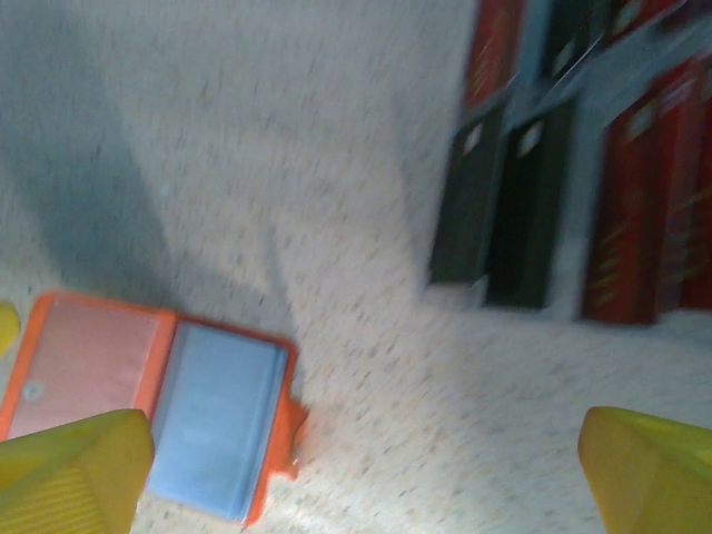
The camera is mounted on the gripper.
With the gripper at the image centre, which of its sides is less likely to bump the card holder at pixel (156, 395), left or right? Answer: right
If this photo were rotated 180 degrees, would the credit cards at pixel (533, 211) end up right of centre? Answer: no
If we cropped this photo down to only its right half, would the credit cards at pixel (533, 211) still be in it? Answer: yes
